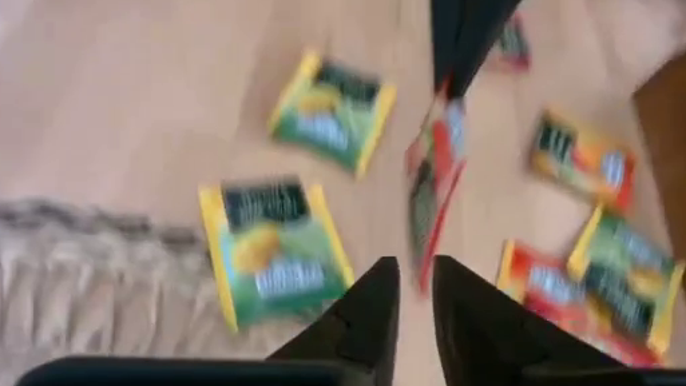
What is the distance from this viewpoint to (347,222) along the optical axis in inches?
9.26

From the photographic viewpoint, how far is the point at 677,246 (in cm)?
26.7

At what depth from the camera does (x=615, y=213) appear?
27.6 centimetres

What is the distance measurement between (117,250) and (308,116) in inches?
4.94

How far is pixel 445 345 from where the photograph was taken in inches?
3.48

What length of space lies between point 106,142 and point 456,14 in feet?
0.612

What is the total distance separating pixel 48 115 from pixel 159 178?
0.227ft

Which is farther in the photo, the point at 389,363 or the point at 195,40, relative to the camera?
the point at 195,40

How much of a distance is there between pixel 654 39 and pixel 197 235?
449 mm

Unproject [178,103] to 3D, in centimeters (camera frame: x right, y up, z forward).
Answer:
(-9.4, 5.1, 25.7)

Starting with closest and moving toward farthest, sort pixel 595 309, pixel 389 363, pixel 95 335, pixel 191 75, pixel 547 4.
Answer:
pixel 389 363, pixel 95 335, pixel 595 309, pixel 191 75, pixel 547 4

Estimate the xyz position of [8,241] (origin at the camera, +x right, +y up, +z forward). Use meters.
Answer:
(-0.146, -0.021, 0.196)

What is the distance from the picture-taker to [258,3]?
317 mm

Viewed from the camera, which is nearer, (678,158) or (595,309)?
(595,309)

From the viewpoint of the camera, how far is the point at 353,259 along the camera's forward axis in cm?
22.4

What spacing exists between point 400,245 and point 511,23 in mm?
240

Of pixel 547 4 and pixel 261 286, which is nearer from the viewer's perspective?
pixel 261 286

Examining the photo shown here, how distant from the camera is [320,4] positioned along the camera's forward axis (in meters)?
0.330

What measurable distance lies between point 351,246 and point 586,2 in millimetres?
366

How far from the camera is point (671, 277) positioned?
25.2cm

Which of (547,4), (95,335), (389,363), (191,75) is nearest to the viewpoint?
(389,363)

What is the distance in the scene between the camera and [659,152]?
30.1 cm

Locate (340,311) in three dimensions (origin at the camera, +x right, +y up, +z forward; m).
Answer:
(0.000, -0.020, 0.073)
